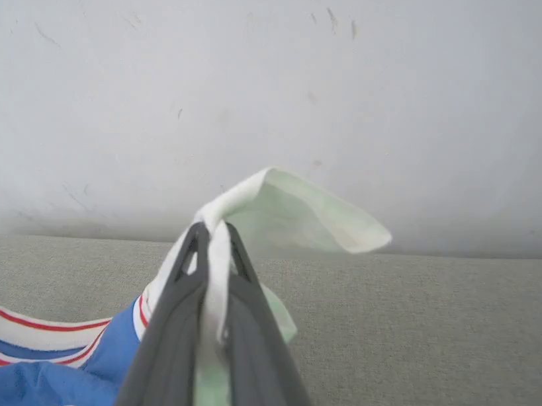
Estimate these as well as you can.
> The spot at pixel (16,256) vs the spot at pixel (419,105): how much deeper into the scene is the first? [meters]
0.065 m.
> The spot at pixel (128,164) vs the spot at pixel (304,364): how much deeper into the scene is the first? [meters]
0.140 m.
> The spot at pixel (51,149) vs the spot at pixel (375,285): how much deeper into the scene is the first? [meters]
0.074 m.
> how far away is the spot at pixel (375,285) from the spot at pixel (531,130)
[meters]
0.206 m.
